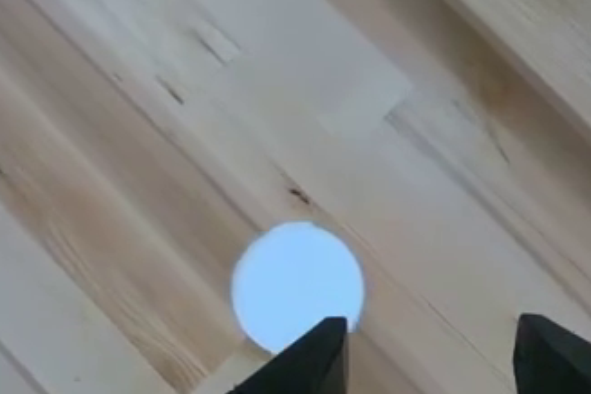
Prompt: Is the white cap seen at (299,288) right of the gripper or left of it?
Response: left

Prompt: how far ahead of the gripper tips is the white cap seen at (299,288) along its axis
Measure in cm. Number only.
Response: 8.5

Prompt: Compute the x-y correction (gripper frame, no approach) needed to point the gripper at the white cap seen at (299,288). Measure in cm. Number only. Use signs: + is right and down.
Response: [-3.8, 2.9]

